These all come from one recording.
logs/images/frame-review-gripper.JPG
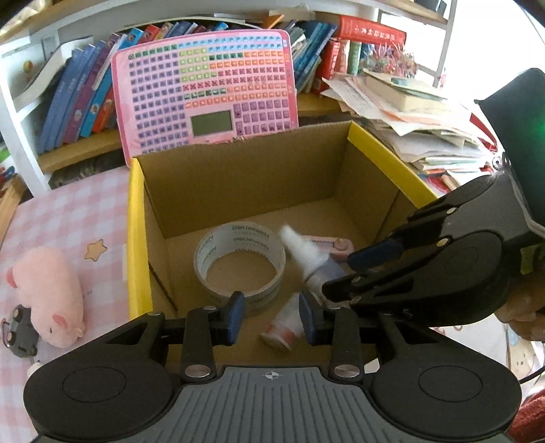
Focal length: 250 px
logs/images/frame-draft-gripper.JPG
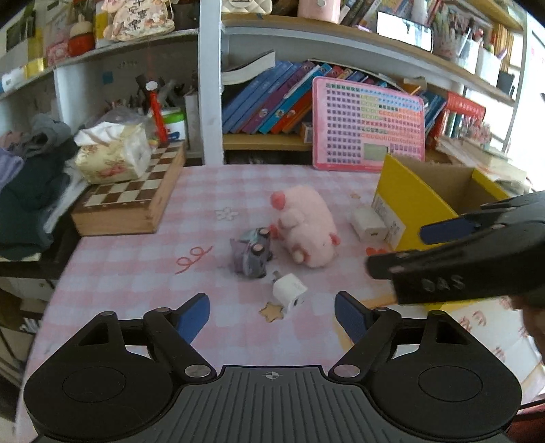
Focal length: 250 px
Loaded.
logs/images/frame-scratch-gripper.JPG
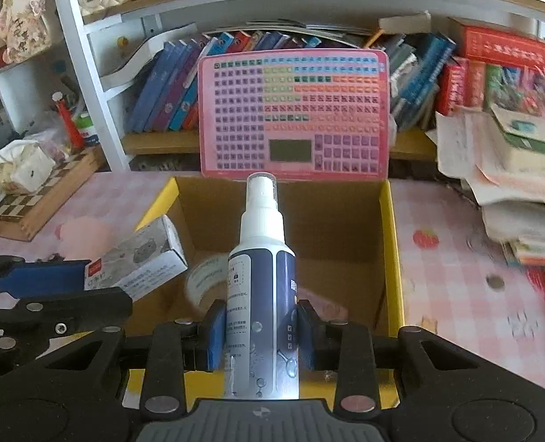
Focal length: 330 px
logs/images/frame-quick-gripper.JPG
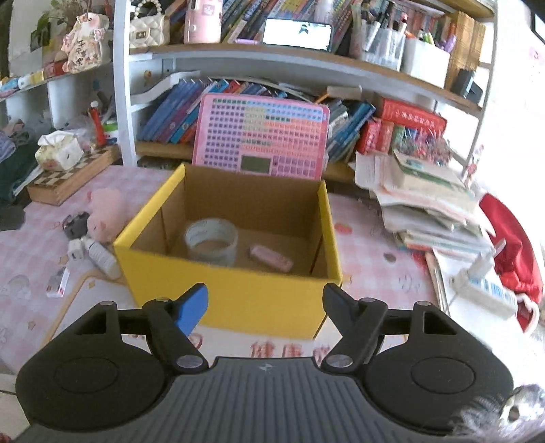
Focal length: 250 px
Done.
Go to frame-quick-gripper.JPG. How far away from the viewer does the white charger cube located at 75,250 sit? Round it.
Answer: 0.35 m.
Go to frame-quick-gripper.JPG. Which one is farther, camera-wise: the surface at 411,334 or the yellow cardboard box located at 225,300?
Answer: The yellow cardboard box located at 225,300.
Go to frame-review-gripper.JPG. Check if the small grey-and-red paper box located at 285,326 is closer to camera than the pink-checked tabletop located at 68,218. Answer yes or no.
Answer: Yes.
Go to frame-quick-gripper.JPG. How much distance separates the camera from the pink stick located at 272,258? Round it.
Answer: 0.40 m.
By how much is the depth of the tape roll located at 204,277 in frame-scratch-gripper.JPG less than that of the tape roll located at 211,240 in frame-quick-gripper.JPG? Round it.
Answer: 0.06 m.
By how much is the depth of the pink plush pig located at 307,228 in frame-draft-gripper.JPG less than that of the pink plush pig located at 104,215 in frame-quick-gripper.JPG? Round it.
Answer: 0.09 m.
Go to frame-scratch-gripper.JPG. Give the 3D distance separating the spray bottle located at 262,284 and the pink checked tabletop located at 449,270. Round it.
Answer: 0.33 m.
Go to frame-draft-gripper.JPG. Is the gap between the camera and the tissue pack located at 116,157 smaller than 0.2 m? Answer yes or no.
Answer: No.
